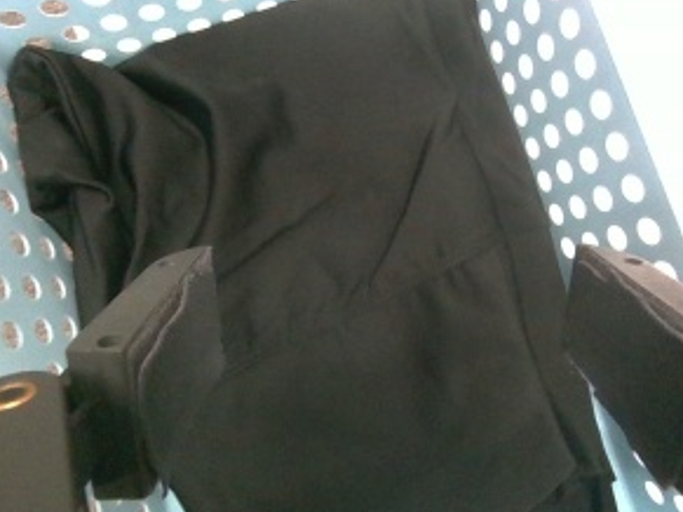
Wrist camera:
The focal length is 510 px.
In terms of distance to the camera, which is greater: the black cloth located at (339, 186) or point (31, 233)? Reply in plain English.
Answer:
Of the black cloth located at (339, 186) and point (31, 233), the one sitting further away is the black cloth located at (339, 186).
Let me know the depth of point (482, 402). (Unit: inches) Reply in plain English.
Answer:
The z-distance from the camera to point (482, 402) is 8.2 in.
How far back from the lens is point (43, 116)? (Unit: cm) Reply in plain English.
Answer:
From the viewpoint of this photo, point (43, 116) is 18.9 cm away.
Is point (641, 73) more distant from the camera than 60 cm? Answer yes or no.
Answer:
No.
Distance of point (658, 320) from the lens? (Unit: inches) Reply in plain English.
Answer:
Point (658, 320) lies at roughly 3.0 in from the camera.
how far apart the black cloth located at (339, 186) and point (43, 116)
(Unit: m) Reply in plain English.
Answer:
distance from the black cloth located at (339, 186) to point (43, 116) is roughly 0.116 m
